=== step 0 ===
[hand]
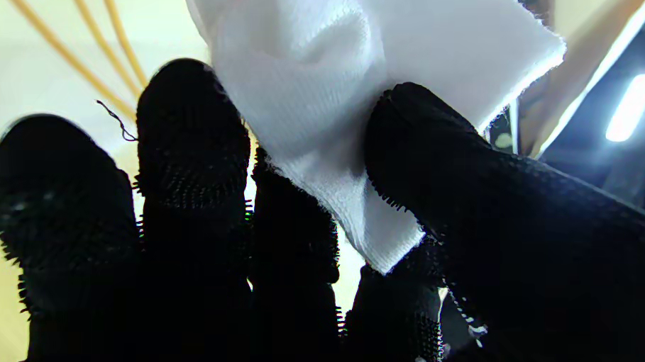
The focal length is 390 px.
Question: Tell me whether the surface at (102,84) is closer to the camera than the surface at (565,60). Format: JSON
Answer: {"answer": true}

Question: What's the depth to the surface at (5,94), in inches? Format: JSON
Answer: {"answer_in": 15.6}

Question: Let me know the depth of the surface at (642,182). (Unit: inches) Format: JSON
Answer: {"answer_in": 128.8}

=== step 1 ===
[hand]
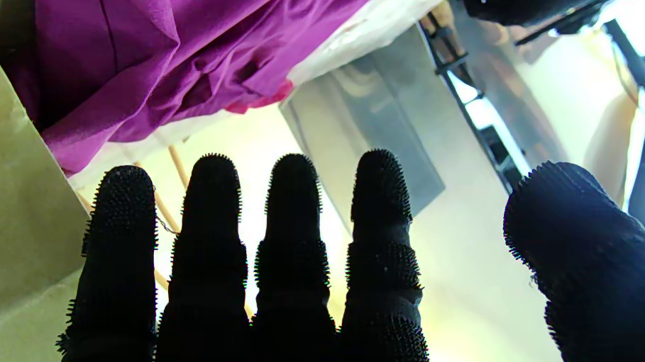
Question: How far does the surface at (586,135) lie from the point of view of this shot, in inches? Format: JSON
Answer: {"answer_in": 74.2}

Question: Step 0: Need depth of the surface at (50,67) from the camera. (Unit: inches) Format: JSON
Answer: {"answer_in": 16.9}

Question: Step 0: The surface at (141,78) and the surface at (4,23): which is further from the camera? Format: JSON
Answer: {"answer": "surface at (141,78)"}

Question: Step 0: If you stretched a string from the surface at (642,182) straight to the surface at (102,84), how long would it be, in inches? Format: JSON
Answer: {"answer_in": 155.9}

